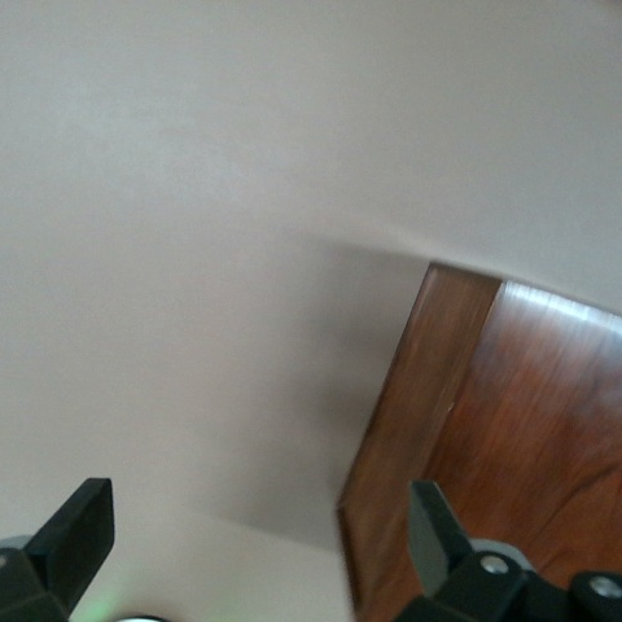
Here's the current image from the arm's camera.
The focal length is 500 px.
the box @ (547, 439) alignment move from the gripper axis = 225 mm right, 64 mm down
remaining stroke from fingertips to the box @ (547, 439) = 251 mm
